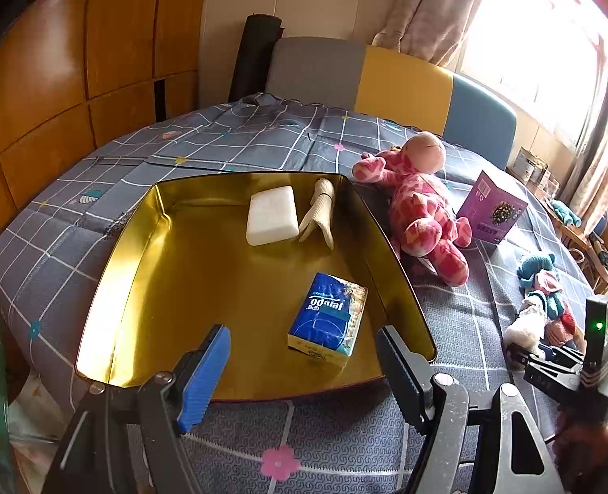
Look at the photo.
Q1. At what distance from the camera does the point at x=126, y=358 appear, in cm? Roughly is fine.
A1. Around 17 centimeters

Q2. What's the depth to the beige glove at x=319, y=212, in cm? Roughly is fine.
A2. Around 28 centimeters

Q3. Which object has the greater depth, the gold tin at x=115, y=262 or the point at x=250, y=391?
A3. The gold tin at x=115, y=262

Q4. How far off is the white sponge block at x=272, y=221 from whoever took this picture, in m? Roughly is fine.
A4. Around 0.27 meters

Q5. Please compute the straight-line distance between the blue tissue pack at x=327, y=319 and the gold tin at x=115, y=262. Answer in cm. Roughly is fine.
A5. Around 21 centimeters

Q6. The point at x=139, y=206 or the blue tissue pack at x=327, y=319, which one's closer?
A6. The blue tissue pack at x=327, y=319

